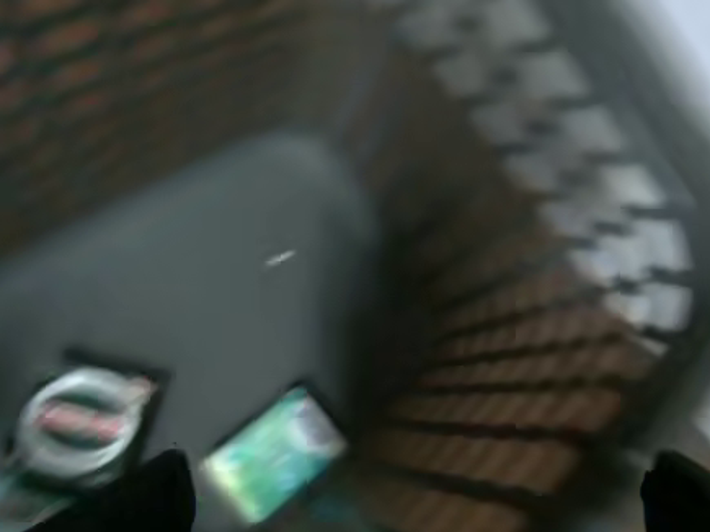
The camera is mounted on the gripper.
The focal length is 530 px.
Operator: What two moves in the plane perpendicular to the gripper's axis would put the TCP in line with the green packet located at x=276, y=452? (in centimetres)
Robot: left by 9.7 cm, down by 19.0 cm
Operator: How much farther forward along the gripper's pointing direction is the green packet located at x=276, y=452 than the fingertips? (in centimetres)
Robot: approximately 21.3 cm
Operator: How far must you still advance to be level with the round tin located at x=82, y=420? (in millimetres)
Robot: approximately 188 mm
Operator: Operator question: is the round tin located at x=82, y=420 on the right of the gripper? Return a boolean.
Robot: false
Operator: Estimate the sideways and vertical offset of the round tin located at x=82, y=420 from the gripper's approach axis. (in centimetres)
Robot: left by 20.7 cm, down by 14.2 cm
